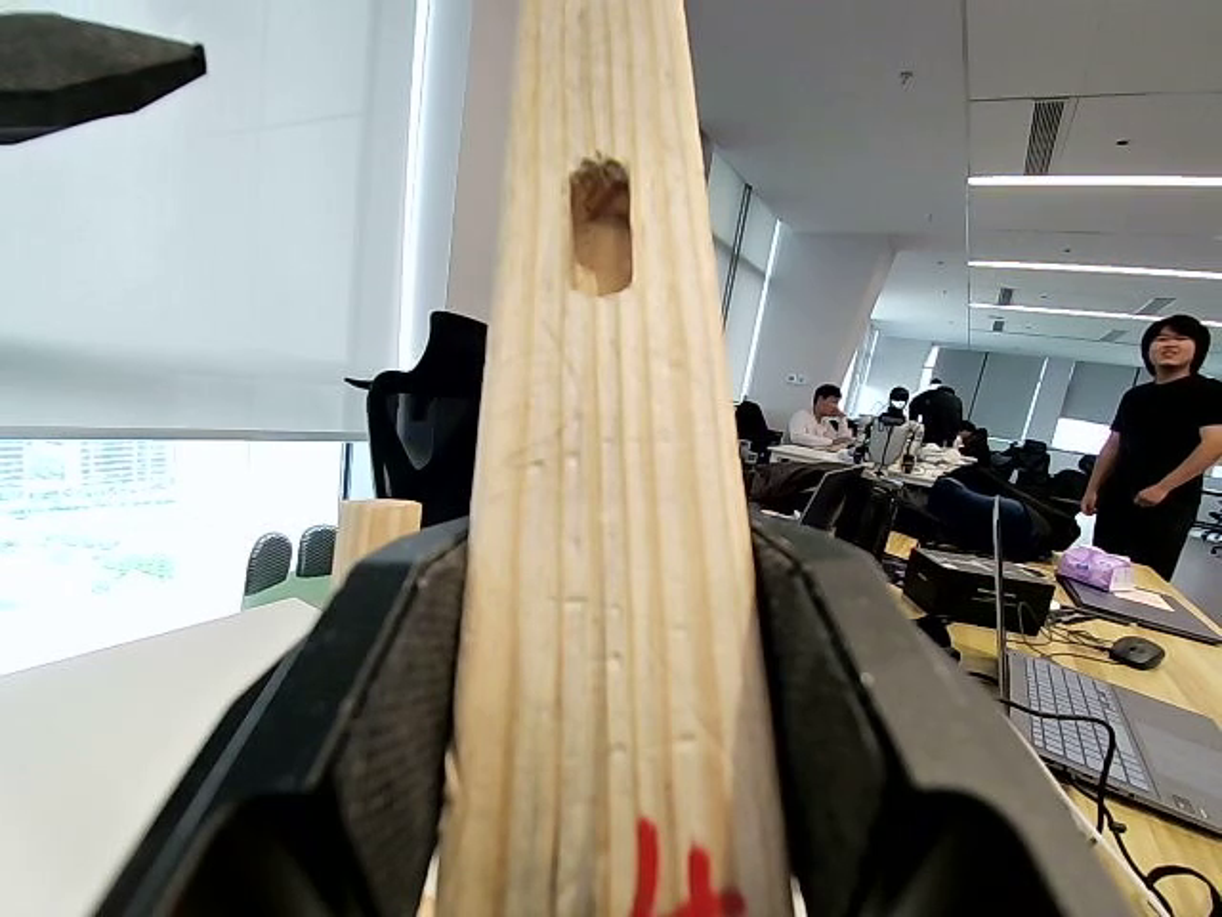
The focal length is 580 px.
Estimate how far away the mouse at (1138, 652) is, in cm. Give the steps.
Physical size ~ 8.4 cm
Edge pixels: (1111, 644), (1162, 660)
Apparent size = sqrt((1162 - 1111)**2 + (660 - 644)**2) = 53 px
Distance from the camera = focal length * physical size / apparent size = 580 * 8.4 / 53 = 91.9 cm
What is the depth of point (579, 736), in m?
0.07
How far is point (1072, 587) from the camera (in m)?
1.33
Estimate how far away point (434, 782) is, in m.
0.07
